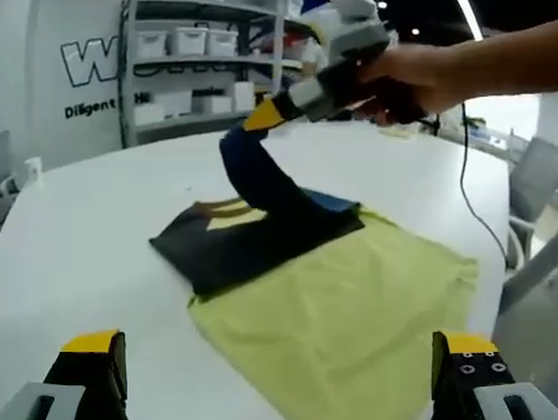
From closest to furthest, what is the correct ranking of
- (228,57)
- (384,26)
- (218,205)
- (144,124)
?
(384,26), (218,205), (144,124), (228,57)

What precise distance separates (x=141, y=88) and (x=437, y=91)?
2716 millimetres

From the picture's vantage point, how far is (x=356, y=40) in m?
0.208

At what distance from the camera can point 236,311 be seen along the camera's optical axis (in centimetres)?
25.9

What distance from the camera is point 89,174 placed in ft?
2.139

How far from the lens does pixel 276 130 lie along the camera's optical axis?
1155 mm

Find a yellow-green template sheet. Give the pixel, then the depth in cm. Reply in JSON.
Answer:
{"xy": [351, 317], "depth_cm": 25.6}

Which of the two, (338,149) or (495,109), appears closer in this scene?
(338,149)

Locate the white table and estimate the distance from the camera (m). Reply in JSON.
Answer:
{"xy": [79, 255], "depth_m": 0.313}

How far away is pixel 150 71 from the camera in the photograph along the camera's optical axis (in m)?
2.153

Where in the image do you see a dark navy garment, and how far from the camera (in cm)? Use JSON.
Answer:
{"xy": [240, 240], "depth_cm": 37.2}

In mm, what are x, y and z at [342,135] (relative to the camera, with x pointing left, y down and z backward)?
(-308, -365, -1230)

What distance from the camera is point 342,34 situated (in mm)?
208

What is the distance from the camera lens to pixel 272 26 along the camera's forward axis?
2624 millimetres

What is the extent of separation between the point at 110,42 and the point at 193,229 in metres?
2.581

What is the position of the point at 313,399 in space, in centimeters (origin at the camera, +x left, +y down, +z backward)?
(-2.8, 15.4, -17.2)

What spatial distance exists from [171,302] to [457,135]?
3561mm

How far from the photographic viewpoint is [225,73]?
9.016ft

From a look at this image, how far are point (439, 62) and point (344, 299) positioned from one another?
27.1cm

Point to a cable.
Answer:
[469, 206]

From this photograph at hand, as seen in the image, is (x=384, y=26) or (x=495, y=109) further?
(x=495, y=109)
